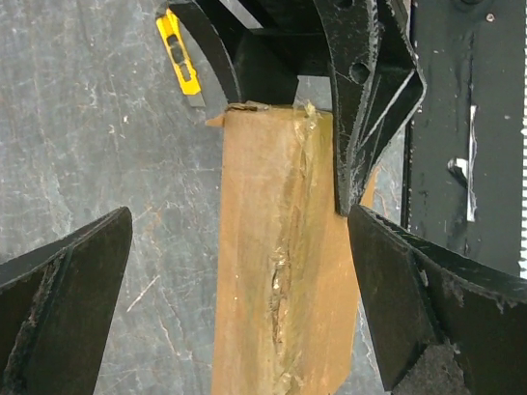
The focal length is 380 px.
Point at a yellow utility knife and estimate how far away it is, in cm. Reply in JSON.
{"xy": [167, 23], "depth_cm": 48.8}
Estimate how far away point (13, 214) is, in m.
0.54
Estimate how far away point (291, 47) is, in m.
0.21
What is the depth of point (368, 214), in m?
0.13
